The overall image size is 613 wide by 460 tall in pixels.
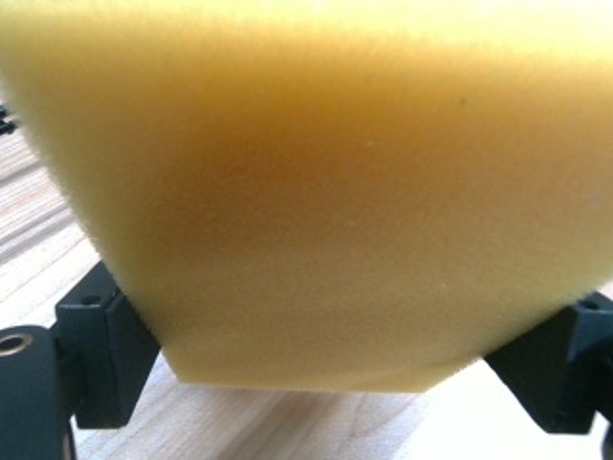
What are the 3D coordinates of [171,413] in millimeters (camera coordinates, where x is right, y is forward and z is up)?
(-45, 135, -61)

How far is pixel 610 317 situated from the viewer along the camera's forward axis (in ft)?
0.23

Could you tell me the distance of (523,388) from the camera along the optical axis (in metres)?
0.08

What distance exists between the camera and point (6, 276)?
149 mm

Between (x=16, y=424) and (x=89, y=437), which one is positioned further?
(x=89, y=437)

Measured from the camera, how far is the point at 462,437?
0.489ft

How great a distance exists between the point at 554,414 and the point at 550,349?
0.01 m

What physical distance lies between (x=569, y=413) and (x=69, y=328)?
8.7 centimetres

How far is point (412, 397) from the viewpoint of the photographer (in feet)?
0.50

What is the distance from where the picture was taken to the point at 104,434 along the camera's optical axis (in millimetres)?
128

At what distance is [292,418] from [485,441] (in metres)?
0.07

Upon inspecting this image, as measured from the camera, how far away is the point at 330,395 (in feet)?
0.49

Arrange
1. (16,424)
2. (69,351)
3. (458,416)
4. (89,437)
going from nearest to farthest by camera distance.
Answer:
(16,424) → (69,351) → (89,437) → (458,416)

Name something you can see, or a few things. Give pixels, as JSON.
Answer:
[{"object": "sponge", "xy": [347, 192]}]

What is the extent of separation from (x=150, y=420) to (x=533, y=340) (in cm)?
11.5

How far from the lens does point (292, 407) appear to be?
5.65 inches

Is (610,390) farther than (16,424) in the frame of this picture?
Yes

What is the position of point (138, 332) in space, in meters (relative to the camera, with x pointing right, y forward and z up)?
(-0.031, 0.075, -0.019)
